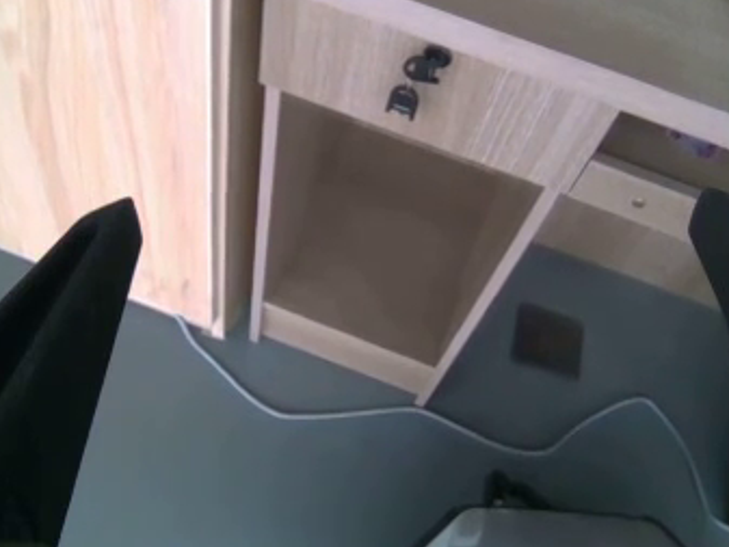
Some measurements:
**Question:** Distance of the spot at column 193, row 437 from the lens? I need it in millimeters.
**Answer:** Its depth is about 982 millimeters.

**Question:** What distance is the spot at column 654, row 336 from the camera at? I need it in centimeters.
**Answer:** The spot at column 654, row 336 sits about 118.5 centimeters away.

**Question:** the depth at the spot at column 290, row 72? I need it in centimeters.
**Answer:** It's roughly 58.5 centimeters from the lens.

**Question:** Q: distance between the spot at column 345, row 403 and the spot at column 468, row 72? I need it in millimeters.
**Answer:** Roughly 623 millimeters in a straight line.

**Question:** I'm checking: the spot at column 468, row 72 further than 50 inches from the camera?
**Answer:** No

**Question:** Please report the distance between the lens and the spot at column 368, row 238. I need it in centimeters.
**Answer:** Somewhere near 104.6 centimeters.

